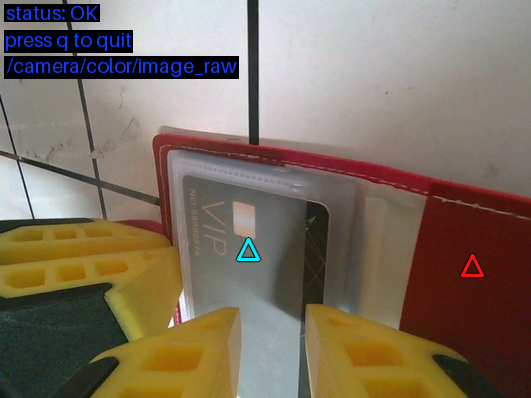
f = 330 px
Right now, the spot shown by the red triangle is 5.3 centimetres from the gripper tips.
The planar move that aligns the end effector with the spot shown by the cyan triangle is 0.7 centimetres left and 1.4 centimetres up.
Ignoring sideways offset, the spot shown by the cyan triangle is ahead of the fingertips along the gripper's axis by 1.6 centimetres.
